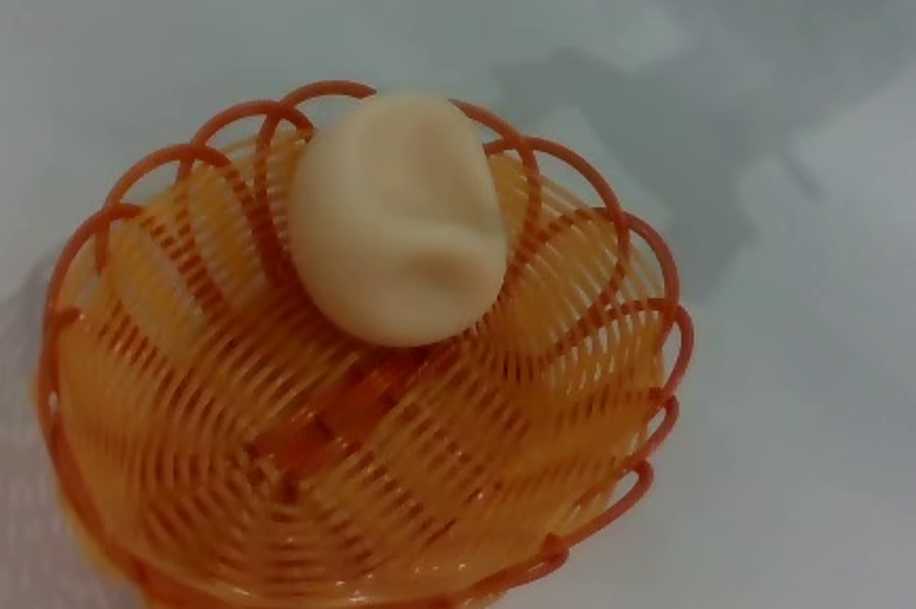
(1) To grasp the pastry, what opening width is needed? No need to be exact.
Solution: 53 mm
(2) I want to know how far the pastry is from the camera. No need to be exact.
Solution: 300 mm
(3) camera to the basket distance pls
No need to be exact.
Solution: 285 mm
